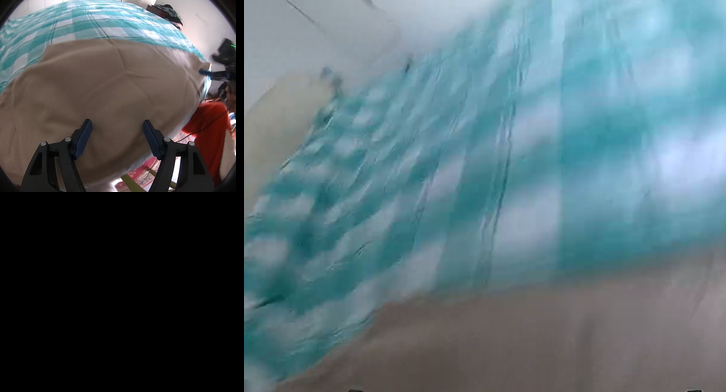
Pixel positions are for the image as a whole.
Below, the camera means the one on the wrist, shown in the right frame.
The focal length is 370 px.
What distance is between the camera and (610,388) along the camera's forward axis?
19.5 centimetres

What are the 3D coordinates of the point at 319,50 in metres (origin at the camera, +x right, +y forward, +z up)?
(-1.095, 2.201, 1.031)

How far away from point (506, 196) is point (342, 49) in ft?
7.969

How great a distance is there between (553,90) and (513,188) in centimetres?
18.8

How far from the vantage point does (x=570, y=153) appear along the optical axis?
397 millimetres

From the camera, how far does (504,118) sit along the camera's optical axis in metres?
0.572

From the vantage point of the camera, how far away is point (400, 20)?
216.9 cm

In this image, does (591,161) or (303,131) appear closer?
(591,161)

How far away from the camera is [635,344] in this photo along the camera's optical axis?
0.205 metres

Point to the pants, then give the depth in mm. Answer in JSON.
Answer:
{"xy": [607, 387], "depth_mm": 196}

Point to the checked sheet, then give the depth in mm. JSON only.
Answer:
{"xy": [577, 146], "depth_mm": 398}

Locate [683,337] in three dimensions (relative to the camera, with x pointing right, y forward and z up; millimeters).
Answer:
(118, 186, -79)

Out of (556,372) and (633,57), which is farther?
(633,57)

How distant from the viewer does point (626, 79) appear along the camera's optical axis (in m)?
0.424

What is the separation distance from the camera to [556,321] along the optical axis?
0.850ft

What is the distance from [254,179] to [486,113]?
1.107m

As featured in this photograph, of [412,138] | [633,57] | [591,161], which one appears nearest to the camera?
[591,161]

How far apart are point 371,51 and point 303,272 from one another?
74.67 inches

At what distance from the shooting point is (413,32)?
7.230 feet
